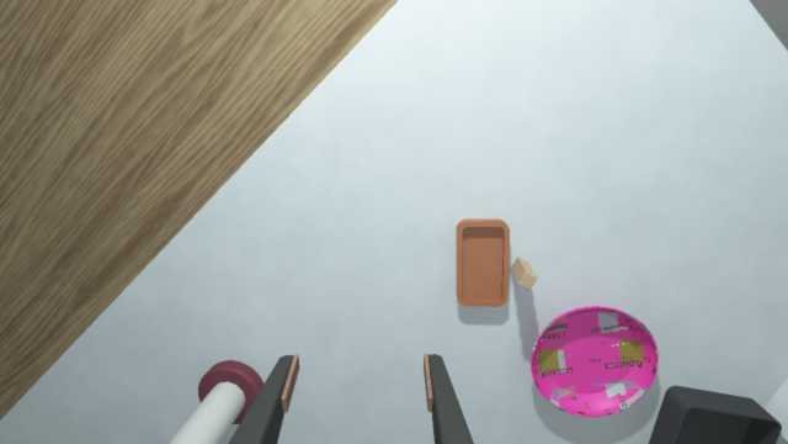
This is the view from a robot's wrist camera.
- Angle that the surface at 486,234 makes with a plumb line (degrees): 90
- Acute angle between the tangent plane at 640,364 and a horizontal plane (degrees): 46
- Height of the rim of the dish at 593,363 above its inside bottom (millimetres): 22
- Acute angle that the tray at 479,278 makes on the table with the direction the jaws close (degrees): 88
